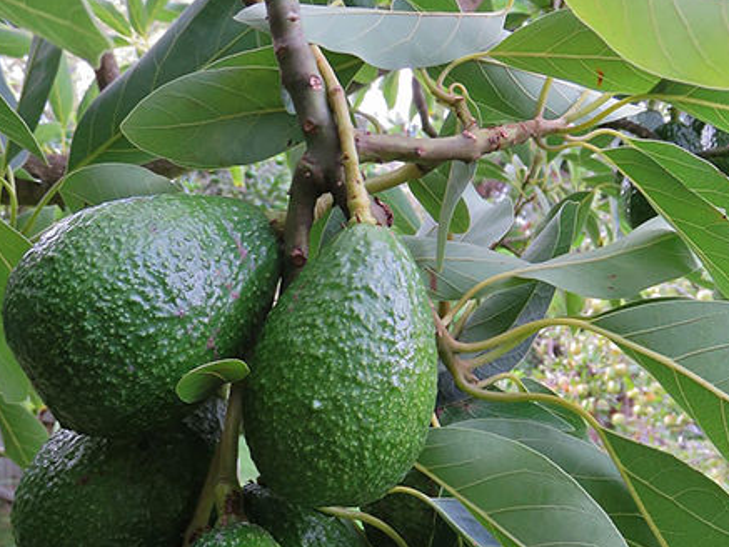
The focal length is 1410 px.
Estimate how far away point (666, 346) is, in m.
0.584
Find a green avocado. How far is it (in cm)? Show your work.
Position in the image: (344, 374)
Edges: (314, 504), (377, 227)
Size in pixels = sqrt((377 - 314)^2 + (504 - 227)^2) = 284 px
Real size: about 10.0 cm
Depth = focal length * real size / size in pixels = 1410 * 10.0 / 284 = 49.6 cm
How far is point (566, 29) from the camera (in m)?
0.558
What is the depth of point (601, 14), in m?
0.434
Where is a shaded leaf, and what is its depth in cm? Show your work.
Position in the image: (391, 34)
Edges: (237, 17), (497, 37)
Size in pixels = sqrt((497 - 237)^2 + (37 - 17)^2) = 261 px
Real size: about 9.8 cm
Depth = focal length * real size / size in pixels = 1410 * 9.8 / 261 = 52.9 cm
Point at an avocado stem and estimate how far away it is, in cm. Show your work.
Position in the image: (346, 144)
Edges: (319, 47), (366, 222)
Size in pixels = sqrt((366 - 319)^2 + (222 - 47)^2) = 181 px
Real size: about 6.6 cm
Depth = focal length * real size / size in pixels = 1410 * 6.6 / 181 = 51.4 cm
